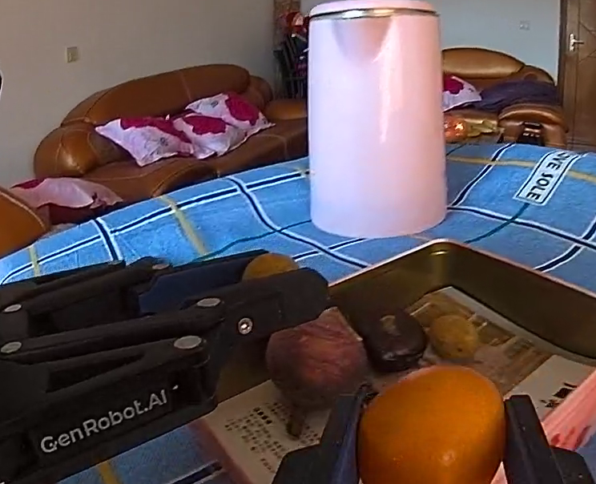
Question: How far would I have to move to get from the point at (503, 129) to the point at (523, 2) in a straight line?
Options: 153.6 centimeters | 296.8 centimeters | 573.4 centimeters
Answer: 153.6 centimeters

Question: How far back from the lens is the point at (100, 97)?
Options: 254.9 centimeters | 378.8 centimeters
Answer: 254.9 centimeters

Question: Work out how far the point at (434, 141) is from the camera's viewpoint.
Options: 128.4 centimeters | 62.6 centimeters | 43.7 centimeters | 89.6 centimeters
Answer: 43.7 centimeters

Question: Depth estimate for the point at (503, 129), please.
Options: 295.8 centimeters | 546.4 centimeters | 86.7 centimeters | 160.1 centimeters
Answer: 295.8 centimeters

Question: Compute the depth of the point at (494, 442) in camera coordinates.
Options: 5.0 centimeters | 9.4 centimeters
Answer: 9.4 centimeters

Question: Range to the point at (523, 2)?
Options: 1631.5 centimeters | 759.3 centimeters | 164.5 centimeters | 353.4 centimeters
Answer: 353.4 centimeters

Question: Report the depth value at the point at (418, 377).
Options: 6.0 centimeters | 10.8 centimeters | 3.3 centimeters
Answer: 10.8 centimeters

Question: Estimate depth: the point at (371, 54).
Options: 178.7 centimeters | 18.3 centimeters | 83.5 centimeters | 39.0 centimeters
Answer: 39.0 centimeters

